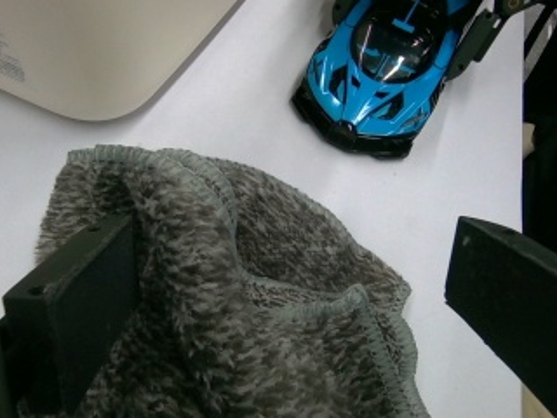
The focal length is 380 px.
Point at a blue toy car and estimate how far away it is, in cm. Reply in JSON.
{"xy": [366, 96], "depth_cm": 18.5}
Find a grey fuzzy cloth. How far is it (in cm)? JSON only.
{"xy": [265, 335], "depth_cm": 9.0}
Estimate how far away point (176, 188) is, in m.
0.093
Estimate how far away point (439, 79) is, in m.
0.193
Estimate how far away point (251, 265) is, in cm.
13.5
